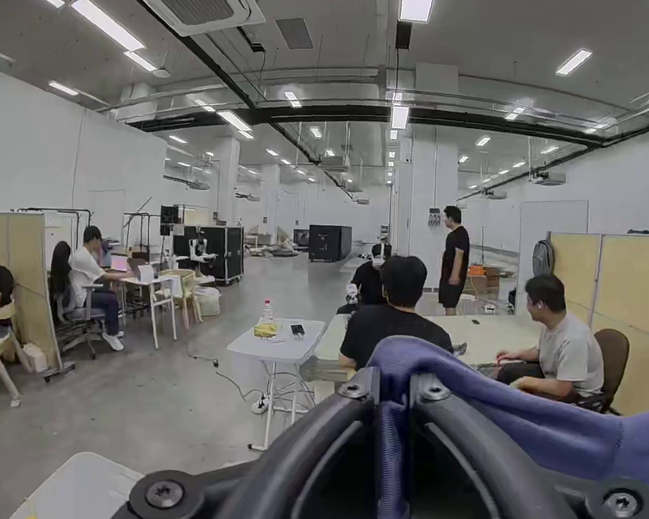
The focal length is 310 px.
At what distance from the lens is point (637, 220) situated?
432.3 cm

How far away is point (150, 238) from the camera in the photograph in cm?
515.9

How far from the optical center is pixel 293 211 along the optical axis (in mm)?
8175

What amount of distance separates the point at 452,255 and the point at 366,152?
5.133m

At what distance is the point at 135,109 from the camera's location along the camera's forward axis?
6.695 meters

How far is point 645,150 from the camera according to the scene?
3.832 meters

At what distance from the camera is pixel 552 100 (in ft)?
18.474

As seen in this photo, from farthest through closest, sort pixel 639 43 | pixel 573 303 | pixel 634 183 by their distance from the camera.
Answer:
1. pixel 634 183
2. pixel 639 43
3. pixel 573 303

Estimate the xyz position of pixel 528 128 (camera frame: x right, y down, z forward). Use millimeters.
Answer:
(4145, -2748, 5122)

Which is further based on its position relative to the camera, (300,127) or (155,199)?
(300,127)

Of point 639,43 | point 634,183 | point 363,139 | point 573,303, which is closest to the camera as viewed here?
point 573,303

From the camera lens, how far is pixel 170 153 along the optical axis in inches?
283.30

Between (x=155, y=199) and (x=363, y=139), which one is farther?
(x=363, y=139)

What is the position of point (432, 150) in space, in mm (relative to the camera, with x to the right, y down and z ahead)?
(2263, -2348, 6153)

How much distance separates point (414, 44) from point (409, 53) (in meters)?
0.363

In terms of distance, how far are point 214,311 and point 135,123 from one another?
5.606m

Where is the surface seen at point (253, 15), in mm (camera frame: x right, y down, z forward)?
(-803, -2210, 2323)

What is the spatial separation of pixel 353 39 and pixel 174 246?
5489 millimetres

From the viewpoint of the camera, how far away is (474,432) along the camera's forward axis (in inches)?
2.57

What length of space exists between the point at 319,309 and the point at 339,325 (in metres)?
2.401

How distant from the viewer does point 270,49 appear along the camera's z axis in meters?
5.951

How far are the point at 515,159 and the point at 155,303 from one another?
28.340 ft

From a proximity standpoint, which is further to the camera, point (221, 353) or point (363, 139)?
point (363, 139)
